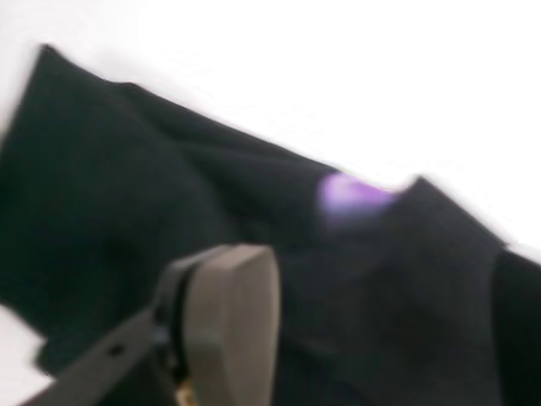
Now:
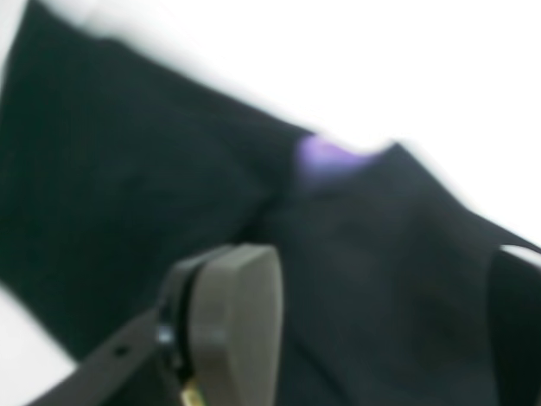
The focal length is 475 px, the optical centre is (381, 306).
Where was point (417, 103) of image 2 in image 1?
[507, 145]
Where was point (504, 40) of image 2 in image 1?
out of view
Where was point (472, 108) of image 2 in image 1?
out of view
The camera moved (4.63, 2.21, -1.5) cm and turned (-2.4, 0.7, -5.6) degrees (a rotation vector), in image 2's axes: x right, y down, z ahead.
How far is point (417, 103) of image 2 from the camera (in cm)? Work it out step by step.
Match in image 1: (507, 145)
Lens distortion: small
With the camera's turn undone = (507, 145) rotated by (2.4, -0.7, 5.6) degrees = (519, 136)
Parallax in x = 519 - 417 = 102 px
Pixels from centre = 519 - 381 = 138 px
Depth = (focal length * move right - pixels from centre * move ahead) / parallax = (475 * 4.63 - 138 * (-1.5)) / 102 = (2199.25 - (-207)) / 102 = 2406.25 / 102 = 23.6 cm
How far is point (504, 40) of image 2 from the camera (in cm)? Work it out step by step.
Match in image 1: out of view, so can't triangulate
Estimated depth: about 23.2 cm
